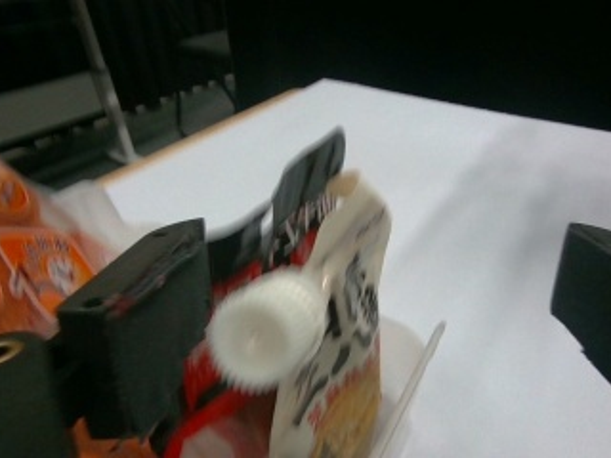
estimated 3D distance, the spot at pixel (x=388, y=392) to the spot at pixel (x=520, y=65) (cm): 111.0
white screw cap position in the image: (x=264, y=331)
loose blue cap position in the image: no loose blue cap in this image
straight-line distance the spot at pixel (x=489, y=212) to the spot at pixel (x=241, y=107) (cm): 142.1
